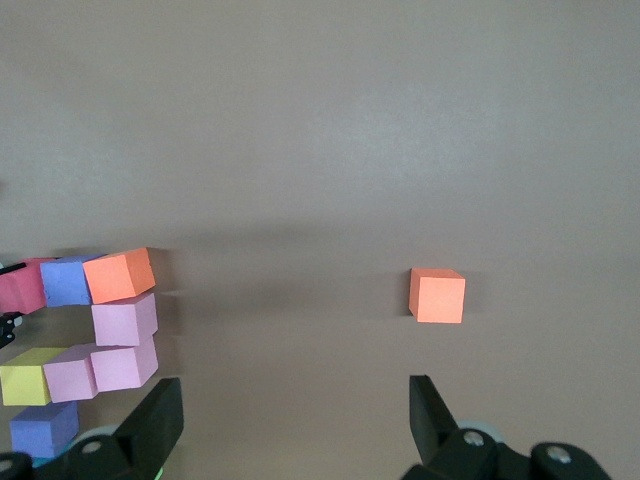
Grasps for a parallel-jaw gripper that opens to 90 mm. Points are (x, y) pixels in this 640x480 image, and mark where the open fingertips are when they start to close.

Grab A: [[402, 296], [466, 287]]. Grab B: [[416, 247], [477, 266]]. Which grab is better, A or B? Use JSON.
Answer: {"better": "A", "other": "misses"}

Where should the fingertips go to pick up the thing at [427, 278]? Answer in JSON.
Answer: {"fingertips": [[404, 284], [464, 302]]}

